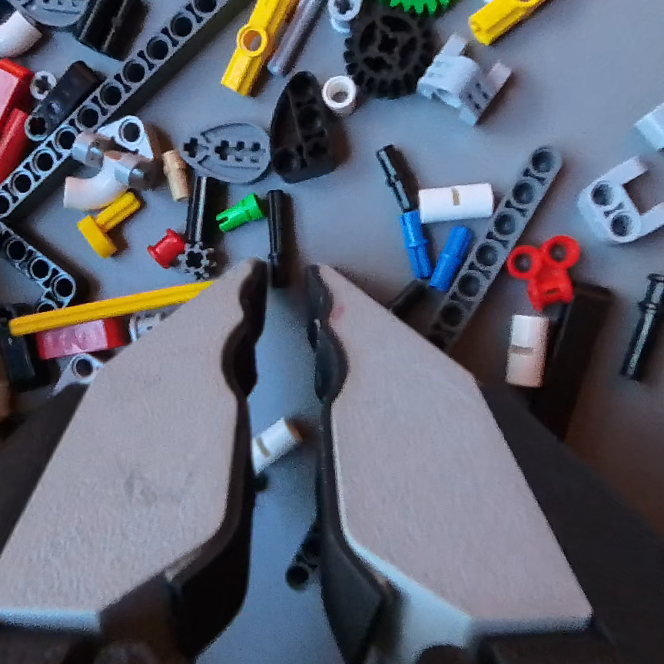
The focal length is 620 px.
real distance point (272, 368) to point (111, 627): 98 mm.
deeper object, point (111, 627) vs point (491, 427): Point (491, 427).
depth of point (272, 368): 157 mm.
point (112, 144) z-depth: 151 mm.
lens-to-point (528, 141) distance: 151 mm.
greater camera distance (point (33, 70), point (478, 569)): Point (33, 70).
